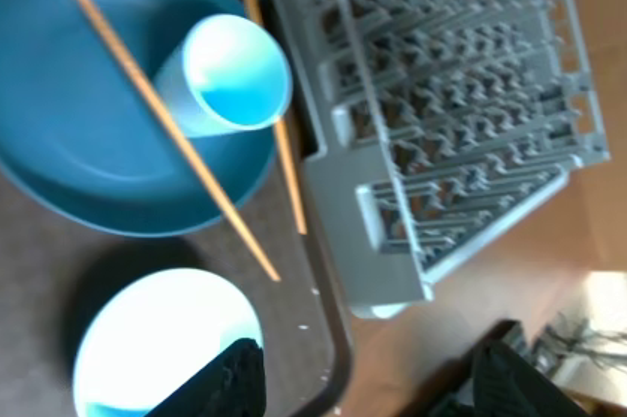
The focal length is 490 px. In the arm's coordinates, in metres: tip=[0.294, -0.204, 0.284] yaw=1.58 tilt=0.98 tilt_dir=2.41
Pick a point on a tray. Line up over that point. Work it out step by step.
Tray: pixel (2, 274)
Spot straight below the gripper: (30, 312)
Offset right in the image ≈ -0.018 m
Offset up in the image ≈ 0.023 m
Image right, in the arm's axes = (cos(yaw), sin(yaw)) = (cos(1.58), sin(1.58)) = (-0.009, 1.000)
Image up, in the arm's axes = (-sin(yaw), cos(yaw)) = (-1.000, -0.009)
Move = offset right · image right + offset up · image up = -0.018 · (-0.009, 1.000) + 0.023 · (-1.000, -0.009) = (-0.023, -0.018) m
Goal = tip + move = (0.294, -0.204) + (-0.023, -0.018) = (0.271, -0.222) m
Distance to move = √((-0.023)² + (-0.018)²) = 0.029 m
Lined up to begin with (within 0.02 m)? 0.029 ≥ 0.02, so no
